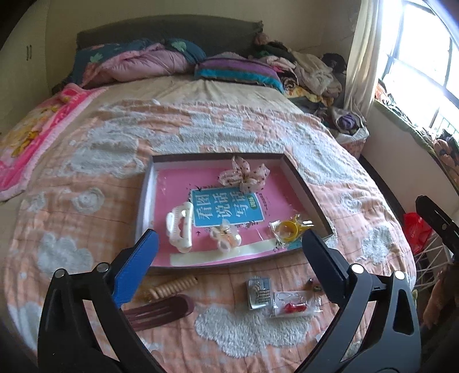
The width across the pale flower clip at (225, 237) works out to 3.4 cm.
In the comparison between the dark red hair clip at (161, 311) and the dotted fabric bow, the closer to the camera is the dark red hair clip.
Comparing the wooden comb and the pale flower clip at (225, 237), the more distant object is the pale flower clip.
